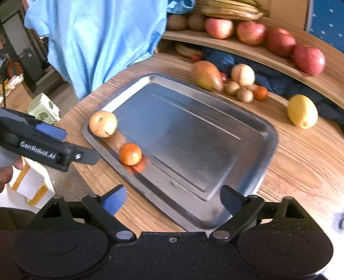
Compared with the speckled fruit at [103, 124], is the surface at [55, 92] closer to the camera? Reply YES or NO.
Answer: NO
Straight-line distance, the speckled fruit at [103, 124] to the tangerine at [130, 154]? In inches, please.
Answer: about 3.0 in
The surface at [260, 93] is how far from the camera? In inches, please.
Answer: about 10.5 in
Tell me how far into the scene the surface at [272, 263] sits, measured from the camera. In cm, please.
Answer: about 3.3 cm
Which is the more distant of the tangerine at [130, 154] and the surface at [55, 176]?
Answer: the surface at [55, 176]
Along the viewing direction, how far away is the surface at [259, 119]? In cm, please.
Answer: about 23.7 cm
